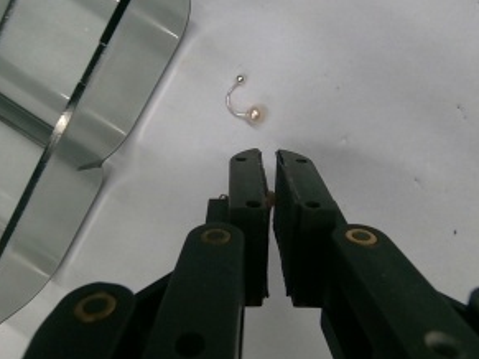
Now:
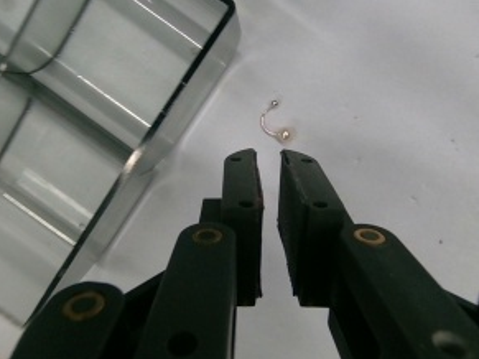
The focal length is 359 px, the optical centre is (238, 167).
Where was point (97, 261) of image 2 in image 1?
[53, 276]
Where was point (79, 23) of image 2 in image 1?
[15, 6]
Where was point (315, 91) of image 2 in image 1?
[287, 61]
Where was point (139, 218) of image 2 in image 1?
[96, 225]
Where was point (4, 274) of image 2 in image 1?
out of view
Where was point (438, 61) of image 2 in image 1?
[432, 12]
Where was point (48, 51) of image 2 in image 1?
out of view
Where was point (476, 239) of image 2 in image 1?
out of view
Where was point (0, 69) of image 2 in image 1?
out of view
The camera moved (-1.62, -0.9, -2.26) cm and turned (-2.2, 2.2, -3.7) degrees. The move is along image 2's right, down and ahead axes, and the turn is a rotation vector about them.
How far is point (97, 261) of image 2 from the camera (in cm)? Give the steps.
Match in image 1: (53, 276)
Lens distortion: small
Without the rotation = (53, 276) rotated by (2.2, -2.2, 3.7) degrees = (31, 251)
Disparity in x = 31 - 97 = -66 px
Pixels from centre = 31 - 238 = -207 px
Depth = (focal length · move right - pixels from centre · move ahead) / disparity = (359 · (-1.62) - (-207) · (-2.26)) / (-66) = (-581.58 - 467.82) / (-66) = -1049.4 / (-66) = 15.9 cm
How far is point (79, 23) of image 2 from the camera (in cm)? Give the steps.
Match in image 1: (15, 6)
Lens distortion: small
Without the rotation = (15, 6) rotated by (2.2, -2.2, 3.7) degrees = (3, -30)
Disparity in x = 3 - 79 = -76 px
Pixels from centre = 3 - 238 = -235 px
Depth = (focal length · move right - pixels from centre · move ahead) / disparity = (359 · (-1.62) - (-235) · (-2.26)) / (-76) = (-581.58 - 531.1) / (-76) = -1112.68 / (-76) = 14.6 cm
